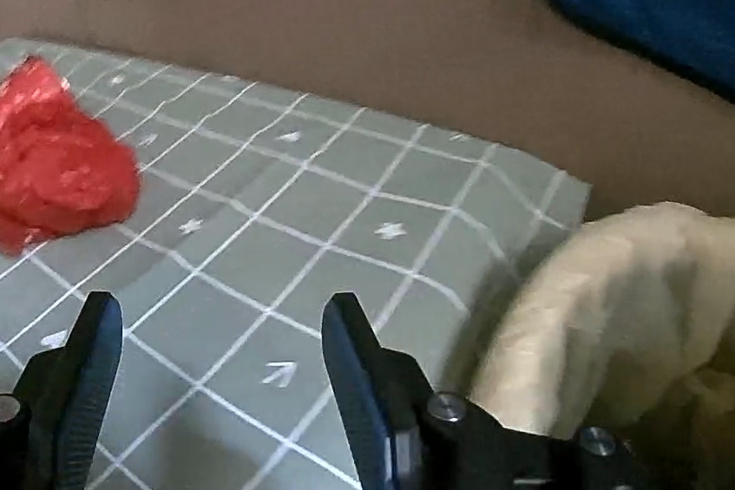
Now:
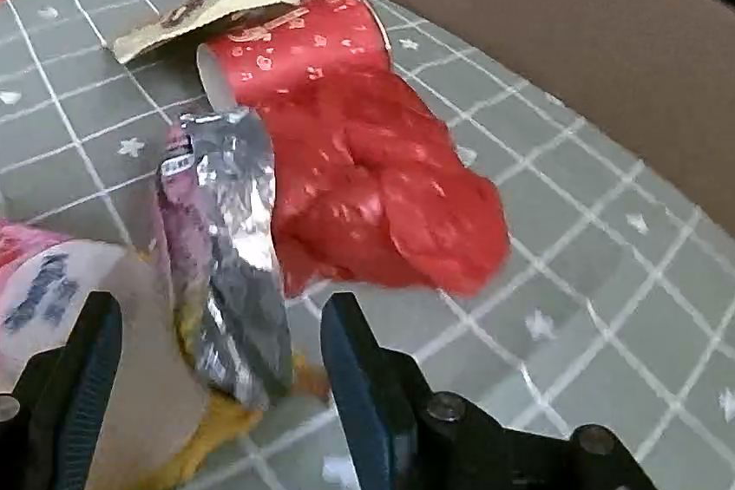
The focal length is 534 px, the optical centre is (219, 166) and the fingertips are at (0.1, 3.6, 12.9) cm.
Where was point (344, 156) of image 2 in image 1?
[11, 155]
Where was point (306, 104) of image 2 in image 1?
out of view
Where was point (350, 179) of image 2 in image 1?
[15, 166]
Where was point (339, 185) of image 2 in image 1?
[9, 172]
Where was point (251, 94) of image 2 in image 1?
out of view
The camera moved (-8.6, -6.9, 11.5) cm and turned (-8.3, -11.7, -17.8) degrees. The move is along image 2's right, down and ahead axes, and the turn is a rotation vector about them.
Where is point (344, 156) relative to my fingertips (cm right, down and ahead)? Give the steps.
Match in image 1: (11, 155)
Lens distortion: too large to triangulate
Depth by eye ≈ 17.8 cm
Right of the camera = (x - centre x) × depth / focal length = (344 - 219) × 17.8 / 534 = 4.2 cm
Down from the camera = (y - centre y) × depth / focal length = (156 - 166) × 17.8 / 534 = -0.3 cm
From the fingertips = (right, down, depth) - fingertips = (4.2, -0.3, 17.8) - (0.1, 3.6, 12.9) = (4.1, -3.9, 4.9) cm
Between the fingers? no
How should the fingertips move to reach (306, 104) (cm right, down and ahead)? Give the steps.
Match in image 1: out of view, so can't triangulate
Depth by eye ≈ 19.5 cm
Right of the camera = (x - centre x) × depth / focal length = (306 - 219) × 19.5 / 534 = 3.2 cm
Down from the camera = (y - centre y) × depth / focal length = (104 - 166) × 19.5 / 534 = -2.3 cm
From the fingertips = (right, down, depth) - fingertips = (3.2, -2.3, 19.5) - (0.1, 3.6, 12.9) = (3.1, -5.9, 6.6) cm
Between the fingers? no
